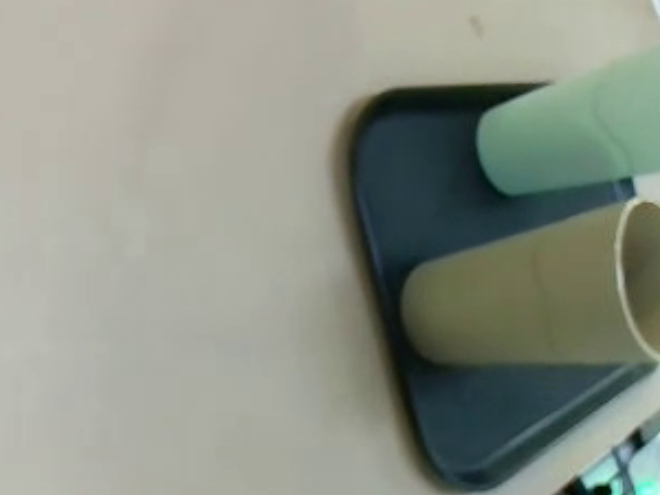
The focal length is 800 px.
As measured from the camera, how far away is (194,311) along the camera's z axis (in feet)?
1.298

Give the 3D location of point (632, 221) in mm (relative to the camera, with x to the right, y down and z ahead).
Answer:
(161, -16, 407)

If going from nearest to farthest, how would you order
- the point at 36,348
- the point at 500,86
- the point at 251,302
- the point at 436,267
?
the point at 36,348, the point at 251,302, the point at 436,267, the point at 500,86

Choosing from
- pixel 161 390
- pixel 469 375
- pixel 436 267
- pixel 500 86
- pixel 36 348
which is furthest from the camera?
pixel 500 86

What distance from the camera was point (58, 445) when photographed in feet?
1.102

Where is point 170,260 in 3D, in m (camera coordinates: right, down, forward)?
(-0.079, 0.006, 0.392)

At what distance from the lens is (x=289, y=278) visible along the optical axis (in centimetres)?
43.8

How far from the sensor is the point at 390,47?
20.50 inches

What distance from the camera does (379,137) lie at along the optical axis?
49.9 cm

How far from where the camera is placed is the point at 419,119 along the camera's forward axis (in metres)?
0.527

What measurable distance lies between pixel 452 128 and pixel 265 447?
0.261 meters

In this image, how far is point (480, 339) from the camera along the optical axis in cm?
43.9

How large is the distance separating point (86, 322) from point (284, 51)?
199 millimetres

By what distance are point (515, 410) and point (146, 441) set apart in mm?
281

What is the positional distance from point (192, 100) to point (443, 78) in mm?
207

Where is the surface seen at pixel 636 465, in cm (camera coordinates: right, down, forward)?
(37.4, 26.7, 90.8)

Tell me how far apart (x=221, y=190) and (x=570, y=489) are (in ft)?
1.815

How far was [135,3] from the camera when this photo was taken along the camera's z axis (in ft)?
1.313

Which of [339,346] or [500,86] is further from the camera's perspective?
[500,86]

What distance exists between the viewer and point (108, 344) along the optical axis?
0.362m

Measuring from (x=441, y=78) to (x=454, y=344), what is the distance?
200 mm

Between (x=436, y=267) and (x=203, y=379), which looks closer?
(x=203, y=379)

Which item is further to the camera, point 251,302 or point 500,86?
point 500,86
